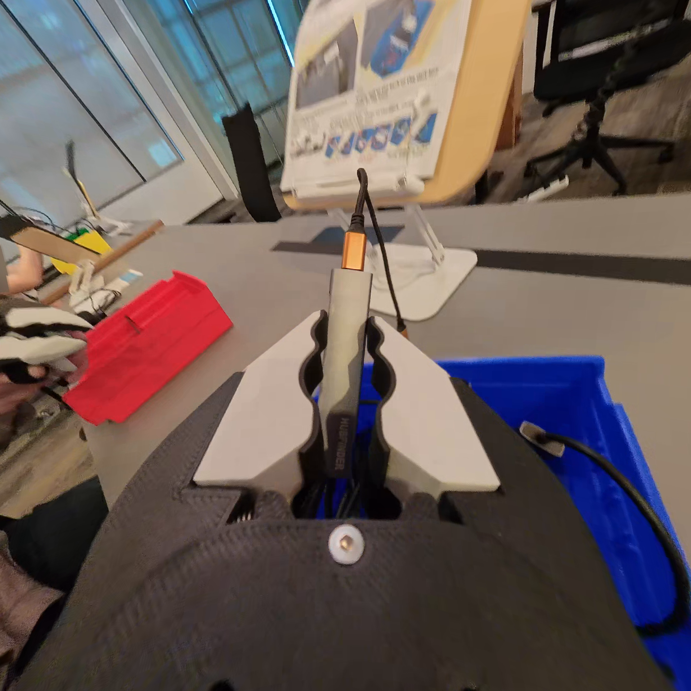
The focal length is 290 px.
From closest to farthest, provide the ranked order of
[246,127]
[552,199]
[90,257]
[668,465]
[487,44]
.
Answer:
[668,465]
[487,44]
[246,127]
[90,257]
[552,199]

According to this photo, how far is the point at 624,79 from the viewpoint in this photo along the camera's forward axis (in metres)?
1.149

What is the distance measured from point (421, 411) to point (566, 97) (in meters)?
1.905

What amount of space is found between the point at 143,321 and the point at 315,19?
2.072 ft

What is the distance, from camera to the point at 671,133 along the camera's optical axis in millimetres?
1641

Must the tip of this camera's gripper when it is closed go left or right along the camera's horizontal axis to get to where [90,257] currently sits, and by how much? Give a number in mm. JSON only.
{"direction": "left", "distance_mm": 1162}

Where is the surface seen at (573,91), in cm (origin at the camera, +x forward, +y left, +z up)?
(125.5, -98.7, 110.1)

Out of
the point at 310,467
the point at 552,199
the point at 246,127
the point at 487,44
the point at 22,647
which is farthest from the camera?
the point at 552,199

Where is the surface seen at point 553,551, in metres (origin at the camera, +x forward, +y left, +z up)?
(0.053, -0.038, -0.037)

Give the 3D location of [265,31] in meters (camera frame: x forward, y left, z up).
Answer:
(4.785, 1.316, 5.182)

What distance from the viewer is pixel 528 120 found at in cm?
250.0

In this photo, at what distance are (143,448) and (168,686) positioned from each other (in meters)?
0.522

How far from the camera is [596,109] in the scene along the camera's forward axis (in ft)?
4.353

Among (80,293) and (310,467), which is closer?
(310,467)

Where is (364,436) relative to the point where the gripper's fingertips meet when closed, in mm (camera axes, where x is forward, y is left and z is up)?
(155, -20, -111)

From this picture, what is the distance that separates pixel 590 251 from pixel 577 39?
1890mm

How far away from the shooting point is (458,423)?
7.7 cm

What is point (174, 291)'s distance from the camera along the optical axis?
2.241 feet

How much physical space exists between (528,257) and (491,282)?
68 millimetres

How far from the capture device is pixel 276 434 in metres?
0.073

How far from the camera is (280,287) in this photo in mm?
648

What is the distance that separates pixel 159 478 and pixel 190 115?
5855 mm

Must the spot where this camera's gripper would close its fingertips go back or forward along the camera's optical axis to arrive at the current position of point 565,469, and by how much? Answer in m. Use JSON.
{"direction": "forward", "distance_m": 0.079}

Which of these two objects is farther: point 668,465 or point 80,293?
point 80,293

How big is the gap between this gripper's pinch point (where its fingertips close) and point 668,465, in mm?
269

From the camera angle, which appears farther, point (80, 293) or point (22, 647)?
point (80, 293)

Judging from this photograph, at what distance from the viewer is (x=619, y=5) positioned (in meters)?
1.274
